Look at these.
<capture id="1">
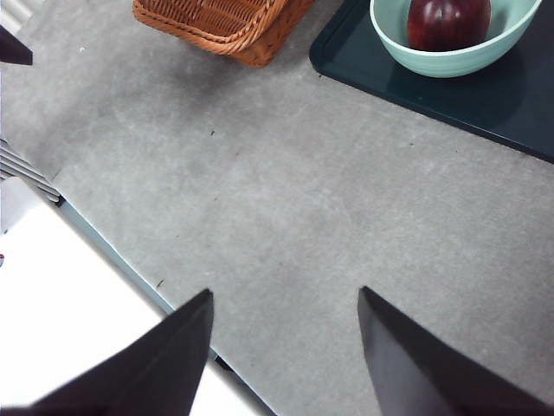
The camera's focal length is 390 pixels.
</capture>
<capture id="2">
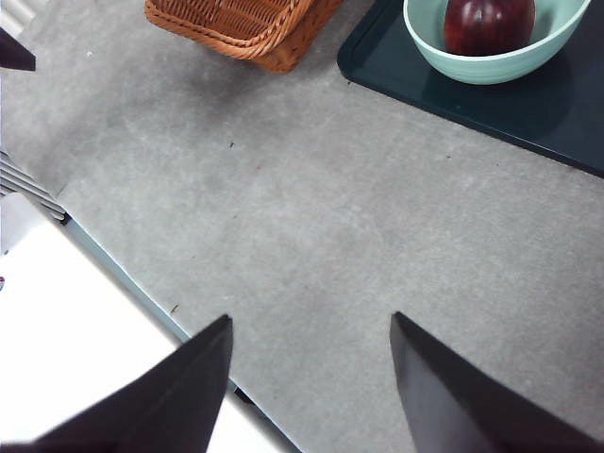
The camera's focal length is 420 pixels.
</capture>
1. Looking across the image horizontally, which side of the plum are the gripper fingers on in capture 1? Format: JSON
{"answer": "left"}
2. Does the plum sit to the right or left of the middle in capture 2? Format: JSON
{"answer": "right"}
